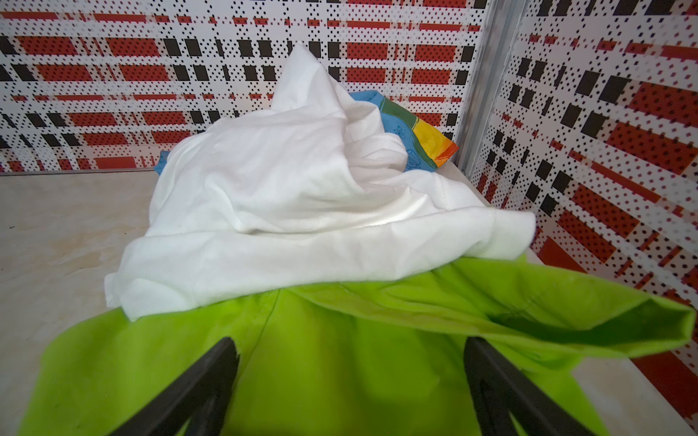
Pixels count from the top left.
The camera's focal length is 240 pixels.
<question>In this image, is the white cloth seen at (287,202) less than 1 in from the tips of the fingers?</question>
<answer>No</answer>
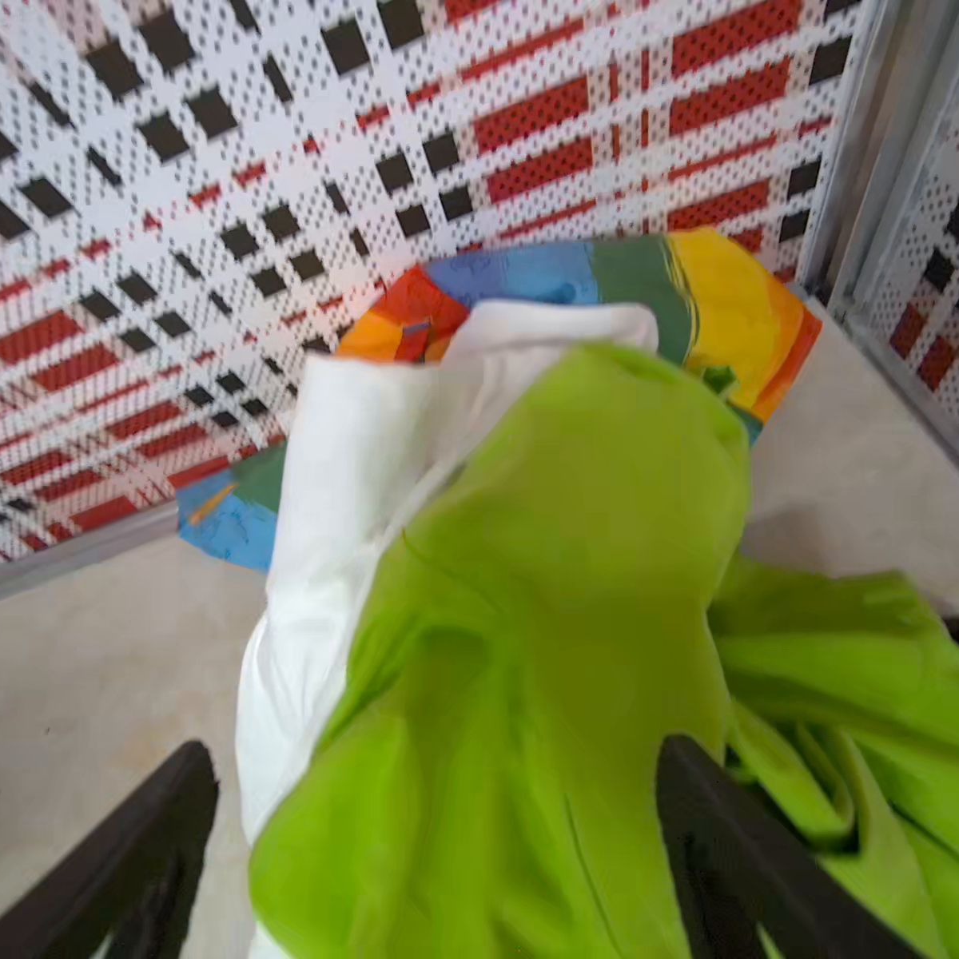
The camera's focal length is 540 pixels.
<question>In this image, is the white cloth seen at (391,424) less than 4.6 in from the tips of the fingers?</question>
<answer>No</answer>
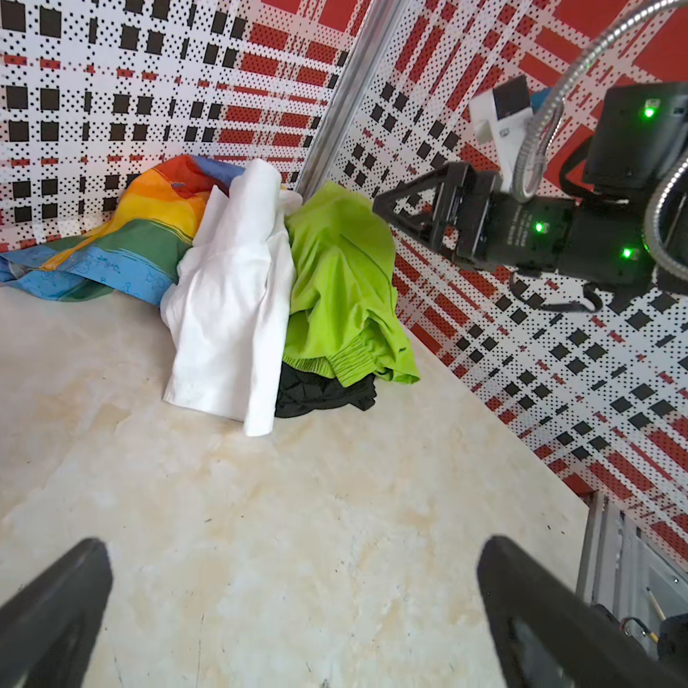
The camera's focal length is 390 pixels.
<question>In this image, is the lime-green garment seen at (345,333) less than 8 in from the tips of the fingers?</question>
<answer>No</answer>
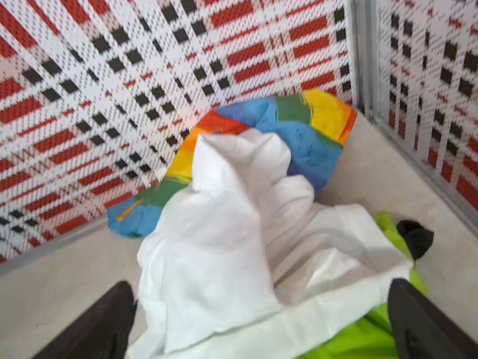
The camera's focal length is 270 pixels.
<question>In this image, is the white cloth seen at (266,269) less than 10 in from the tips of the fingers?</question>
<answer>Yes</answer>
